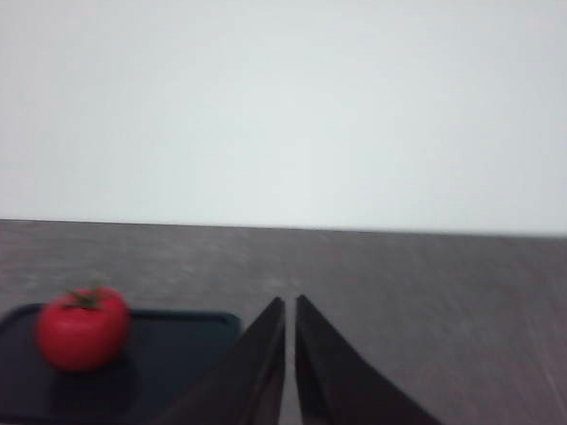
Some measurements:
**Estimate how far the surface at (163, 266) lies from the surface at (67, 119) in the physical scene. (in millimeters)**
My estimate is 313 mm.

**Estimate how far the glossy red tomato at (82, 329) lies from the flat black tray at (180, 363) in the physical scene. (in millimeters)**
My estimate is 97 mm.

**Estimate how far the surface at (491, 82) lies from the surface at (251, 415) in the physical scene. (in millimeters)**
My estimate is 697 mm.

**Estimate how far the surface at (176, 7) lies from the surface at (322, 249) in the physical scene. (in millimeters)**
My estimate is 430 mm.

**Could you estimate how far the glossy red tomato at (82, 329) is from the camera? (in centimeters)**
Estimated at 38.5 cm.

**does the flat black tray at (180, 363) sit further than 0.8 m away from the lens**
No.

